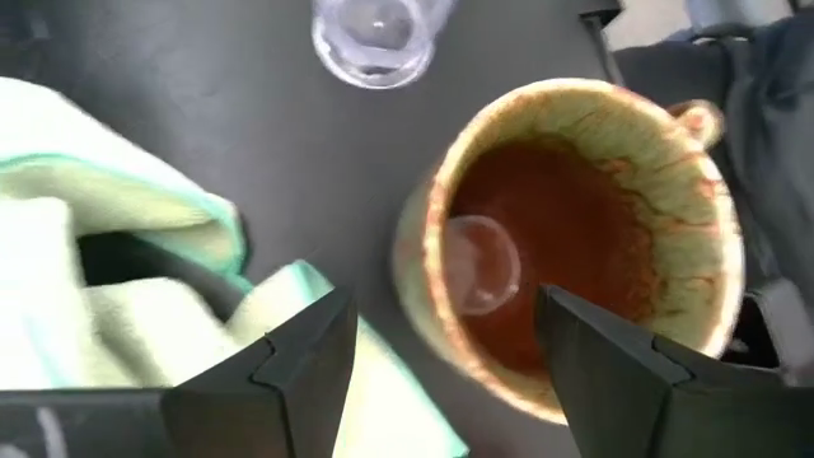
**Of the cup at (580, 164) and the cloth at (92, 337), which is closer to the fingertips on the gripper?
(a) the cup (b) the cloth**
(a)

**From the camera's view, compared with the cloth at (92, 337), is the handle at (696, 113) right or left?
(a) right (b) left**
(a)

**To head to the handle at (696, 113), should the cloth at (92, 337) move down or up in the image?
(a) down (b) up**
(b)

